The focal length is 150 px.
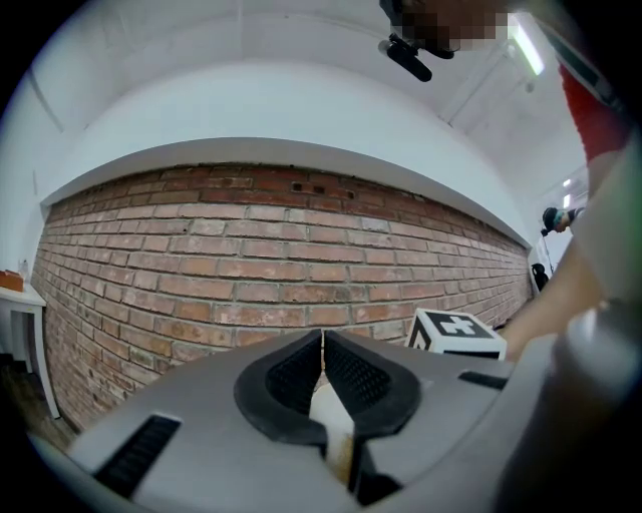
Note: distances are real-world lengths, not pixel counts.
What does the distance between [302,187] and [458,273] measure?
786 mm

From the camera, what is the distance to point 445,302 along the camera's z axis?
0.498 metres

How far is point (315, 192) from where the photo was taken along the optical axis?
0.508 m

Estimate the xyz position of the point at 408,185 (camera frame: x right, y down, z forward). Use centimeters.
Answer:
(36.3, -29.3, 54.3)

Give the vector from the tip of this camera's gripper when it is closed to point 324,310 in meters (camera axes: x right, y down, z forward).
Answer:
(0.002, 0.093, 0.286)

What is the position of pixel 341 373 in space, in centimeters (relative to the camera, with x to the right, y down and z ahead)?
(1.3, 7.6, 8.3)

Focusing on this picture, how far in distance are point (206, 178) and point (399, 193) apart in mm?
790

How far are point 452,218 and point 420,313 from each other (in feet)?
2.875

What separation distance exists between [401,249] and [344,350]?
1.724ft

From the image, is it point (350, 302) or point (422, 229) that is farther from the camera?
point (422, 229)

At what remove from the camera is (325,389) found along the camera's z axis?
0.233 m

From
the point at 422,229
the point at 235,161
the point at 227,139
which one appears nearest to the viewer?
the point at 227,139

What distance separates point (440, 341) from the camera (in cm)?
8.4

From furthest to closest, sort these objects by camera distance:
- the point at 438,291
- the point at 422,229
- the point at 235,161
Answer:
1. the point at 422,229
2. the point at 438,291
3. the point at 235,161

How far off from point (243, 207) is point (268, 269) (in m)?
0.217

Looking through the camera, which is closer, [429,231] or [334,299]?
[334,299]

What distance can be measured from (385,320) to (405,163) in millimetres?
552

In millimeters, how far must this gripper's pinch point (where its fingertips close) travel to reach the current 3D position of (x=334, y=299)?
310

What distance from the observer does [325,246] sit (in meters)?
0.453

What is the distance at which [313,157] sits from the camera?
1.444 feet

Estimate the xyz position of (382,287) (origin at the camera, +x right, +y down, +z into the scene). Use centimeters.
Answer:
(19.5, 9.8, 45.5)

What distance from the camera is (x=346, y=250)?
0.465 metres

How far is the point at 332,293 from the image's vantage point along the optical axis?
1.362ft

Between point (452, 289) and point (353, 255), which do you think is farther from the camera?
point (452, 289)

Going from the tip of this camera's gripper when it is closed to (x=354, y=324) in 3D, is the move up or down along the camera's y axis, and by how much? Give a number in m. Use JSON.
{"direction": "down", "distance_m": 0.139}

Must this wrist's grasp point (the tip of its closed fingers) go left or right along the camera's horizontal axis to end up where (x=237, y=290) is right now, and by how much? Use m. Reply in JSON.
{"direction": "left", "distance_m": 0.227}

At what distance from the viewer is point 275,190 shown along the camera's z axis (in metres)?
0.477
